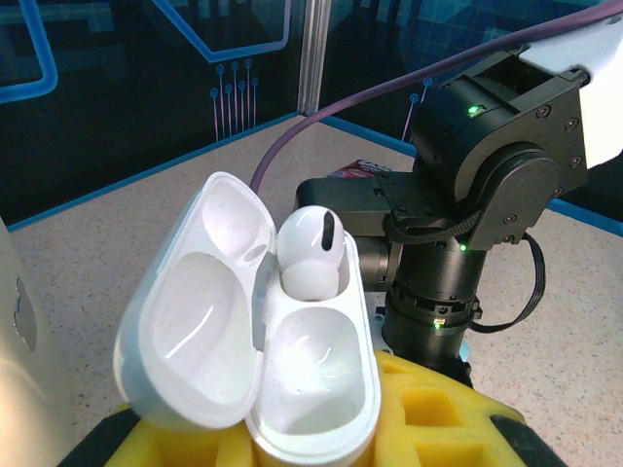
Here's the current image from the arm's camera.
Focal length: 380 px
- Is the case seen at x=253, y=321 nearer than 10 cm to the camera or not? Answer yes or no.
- yes
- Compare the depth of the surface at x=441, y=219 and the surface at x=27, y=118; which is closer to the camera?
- the surface at x=441, y=219
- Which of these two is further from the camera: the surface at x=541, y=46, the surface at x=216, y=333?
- the surface at x=541, y=46
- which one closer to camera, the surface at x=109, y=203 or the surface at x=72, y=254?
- the surface at x=72, y=254
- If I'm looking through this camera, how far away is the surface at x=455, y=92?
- 20.6 cm
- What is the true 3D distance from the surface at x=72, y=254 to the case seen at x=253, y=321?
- 48.3 cm
